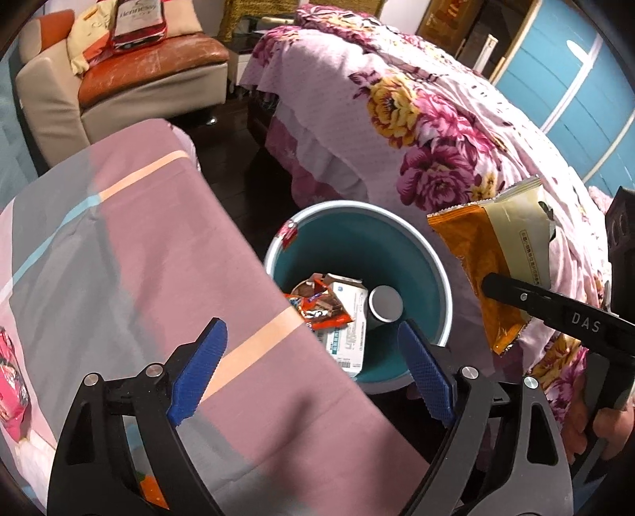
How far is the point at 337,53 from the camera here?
352 millimetres

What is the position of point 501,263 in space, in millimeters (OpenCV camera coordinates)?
(138, 4, 137)

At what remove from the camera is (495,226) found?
0.132m

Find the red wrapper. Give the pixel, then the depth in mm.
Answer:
[317, 306], 338 mm

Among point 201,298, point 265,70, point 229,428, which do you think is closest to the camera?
point 229,428

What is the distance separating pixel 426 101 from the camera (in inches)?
11.31

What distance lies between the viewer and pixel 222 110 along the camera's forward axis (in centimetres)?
110.6

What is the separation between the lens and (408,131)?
12.15 inches

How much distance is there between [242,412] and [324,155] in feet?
1.517

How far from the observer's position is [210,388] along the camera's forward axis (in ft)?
0.442

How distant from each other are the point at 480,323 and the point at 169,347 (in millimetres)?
403

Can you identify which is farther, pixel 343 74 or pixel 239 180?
pixel 239 180

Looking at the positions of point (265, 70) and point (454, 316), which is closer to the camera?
point (454, 316)

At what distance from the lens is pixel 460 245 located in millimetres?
158

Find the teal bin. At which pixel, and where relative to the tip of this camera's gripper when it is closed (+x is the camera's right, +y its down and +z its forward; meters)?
(416, 253), offset (0.149, -0.041, 0.191)

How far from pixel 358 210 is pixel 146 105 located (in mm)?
948

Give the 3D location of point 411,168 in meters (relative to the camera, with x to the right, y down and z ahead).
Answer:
(0.148, -0.132, 0.320)

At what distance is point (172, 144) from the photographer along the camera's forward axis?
0.230 m

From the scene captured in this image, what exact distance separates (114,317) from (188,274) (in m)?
0.072
